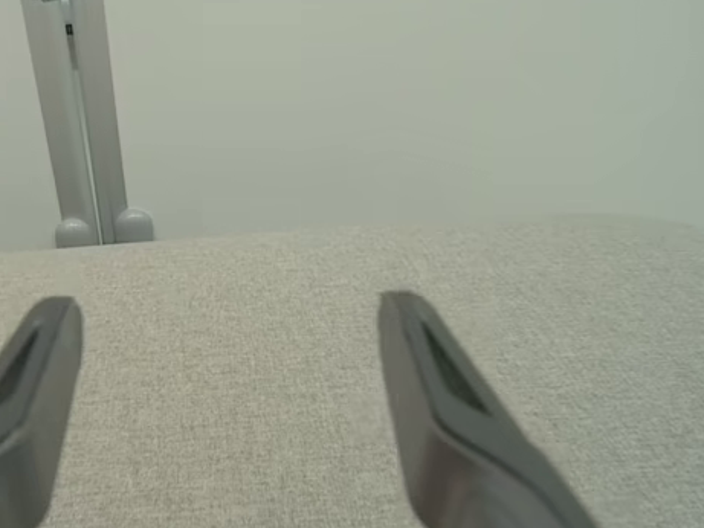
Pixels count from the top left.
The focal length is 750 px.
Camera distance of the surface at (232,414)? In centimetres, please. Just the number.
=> 29.1
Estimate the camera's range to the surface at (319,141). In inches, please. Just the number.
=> 29.6
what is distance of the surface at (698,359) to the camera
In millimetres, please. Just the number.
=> 352
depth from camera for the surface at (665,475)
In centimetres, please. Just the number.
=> 28.5
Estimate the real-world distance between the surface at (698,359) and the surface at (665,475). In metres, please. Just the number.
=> 0.084
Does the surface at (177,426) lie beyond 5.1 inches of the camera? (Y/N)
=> Y
